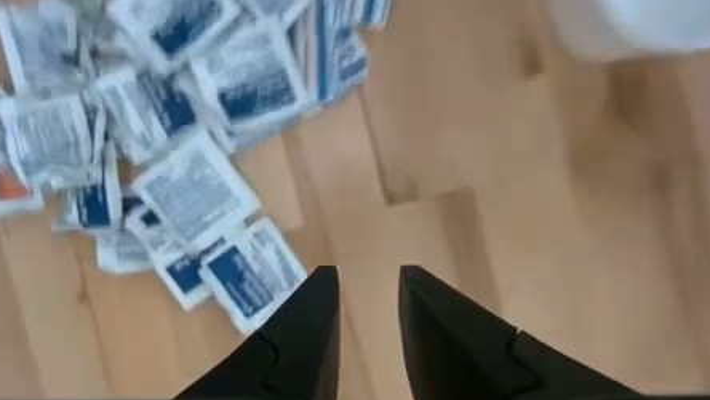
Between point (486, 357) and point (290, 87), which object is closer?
point (486, 357)

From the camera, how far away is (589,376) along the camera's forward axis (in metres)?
0.064

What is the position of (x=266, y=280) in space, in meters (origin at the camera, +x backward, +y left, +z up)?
(-0.275, 0.047, -0.042)

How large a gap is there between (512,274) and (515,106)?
81 mm

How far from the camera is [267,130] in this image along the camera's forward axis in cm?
26.6

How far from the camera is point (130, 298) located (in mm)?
286

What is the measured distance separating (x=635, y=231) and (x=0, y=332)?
35.0 centimetres

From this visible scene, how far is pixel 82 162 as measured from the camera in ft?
0.885

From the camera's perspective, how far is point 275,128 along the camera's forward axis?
0.873 ft

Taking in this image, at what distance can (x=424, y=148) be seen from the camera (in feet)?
0.857

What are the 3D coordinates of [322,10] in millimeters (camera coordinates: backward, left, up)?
(-256, 16, 92)

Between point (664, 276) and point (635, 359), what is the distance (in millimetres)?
43

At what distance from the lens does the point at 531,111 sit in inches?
10.00

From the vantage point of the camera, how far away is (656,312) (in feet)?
0.842

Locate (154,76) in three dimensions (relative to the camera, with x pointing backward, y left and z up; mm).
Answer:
(-263, 102, 63)

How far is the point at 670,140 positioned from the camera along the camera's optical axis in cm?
24.9

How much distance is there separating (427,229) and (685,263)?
12.1cm

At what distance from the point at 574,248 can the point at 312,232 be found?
129 millimetres

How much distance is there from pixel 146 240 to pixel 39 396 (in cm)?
12.1

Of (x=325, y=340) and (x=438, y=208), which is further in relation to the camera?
(x=438, y=208)
